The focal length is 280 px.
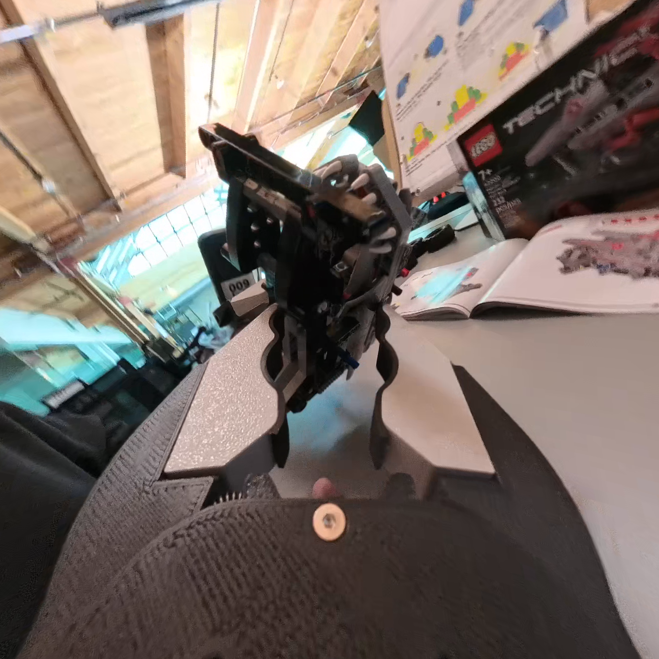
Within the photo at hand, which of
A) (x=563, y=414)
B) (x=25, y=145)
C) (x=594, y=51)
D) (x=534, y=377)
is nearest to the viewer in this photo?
(x=563, y=414)

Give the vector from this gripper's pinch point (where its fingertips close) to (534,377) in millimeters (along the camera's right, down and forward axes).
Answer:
(126, 44, 18)

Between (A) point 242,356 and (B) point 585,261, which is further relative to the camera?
(B) point 585,261

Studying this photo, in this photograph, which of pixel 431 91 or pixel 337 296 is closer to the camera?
pixel 337 296

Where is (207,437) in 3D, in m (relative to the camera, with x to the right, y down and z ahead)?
(-0.030, 0.027, 0.068)

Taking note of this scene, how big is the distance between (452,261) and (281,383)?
1.202 feet

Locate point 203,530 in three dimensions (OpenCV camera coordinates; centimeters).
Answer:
(-2.2, 3.5, 4.8)

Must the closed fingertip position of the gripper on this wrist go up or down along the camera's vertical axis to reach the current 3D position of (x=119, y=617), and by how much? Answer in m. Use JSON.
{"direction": "down", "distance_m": 0.055}

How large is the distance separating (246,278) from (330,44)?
21.340 ft

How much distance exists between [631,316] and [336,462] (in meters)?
0.213

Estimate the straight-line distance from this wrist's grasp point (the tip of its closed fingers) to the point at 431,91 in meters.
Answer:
0.493

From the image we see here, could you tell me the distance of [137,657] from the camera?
0.037 meters

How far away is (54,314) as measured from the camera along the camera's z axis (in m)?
4.999

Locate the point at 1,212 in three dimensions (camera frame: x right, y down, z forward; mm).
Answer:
(-3695, -1313, 3115)

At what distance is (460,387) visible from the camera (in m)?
0.083

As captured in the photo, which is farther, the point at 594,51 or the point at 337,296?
the point at 594,51

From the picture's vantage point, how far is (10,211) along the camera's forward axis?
338.8 cm

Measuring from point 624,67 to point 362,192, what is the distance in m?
0.261

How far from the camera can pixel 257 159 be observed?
0.100 meters

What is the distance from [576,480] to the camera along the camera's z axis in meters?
0.118

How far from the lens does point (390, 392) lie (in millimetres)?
81

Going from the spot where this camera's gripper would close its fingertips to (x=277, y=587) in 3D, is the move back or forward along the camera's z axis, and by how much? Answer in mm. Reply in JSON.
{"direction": "back", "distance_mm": 110}

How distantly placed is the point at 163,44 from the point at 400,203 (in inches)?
179.11

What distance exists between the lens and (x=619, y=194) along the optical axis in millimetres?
245

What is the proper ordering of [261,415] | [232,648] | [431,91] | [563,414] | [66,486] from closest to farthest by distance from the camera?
[232,648], [261,415], [563,414], [66,486], [431,91]

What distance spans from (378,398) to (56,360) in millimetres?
6433

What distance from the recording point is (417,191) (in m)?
0.490
